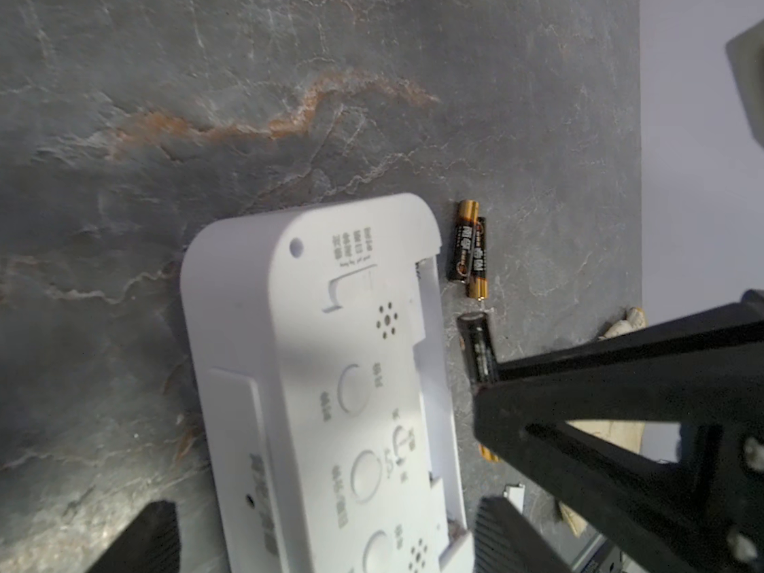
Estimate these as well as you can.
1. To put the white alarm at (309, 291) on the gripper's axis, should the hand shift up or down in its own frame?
up
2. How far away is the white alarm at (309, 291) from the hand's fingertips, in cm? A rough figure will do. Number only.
5
